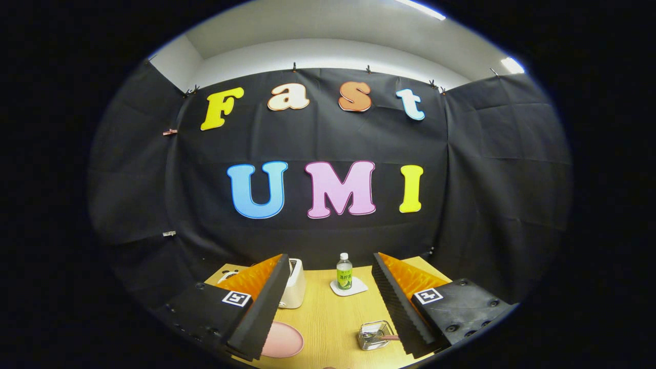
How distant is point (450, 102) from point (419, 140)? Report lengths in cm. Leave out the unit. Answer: 51.4
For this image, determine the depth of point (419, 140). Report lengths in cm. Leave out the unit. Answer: 88.1
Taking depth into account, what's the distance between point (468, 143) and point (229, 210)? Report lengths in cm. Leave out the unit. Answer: 149.4
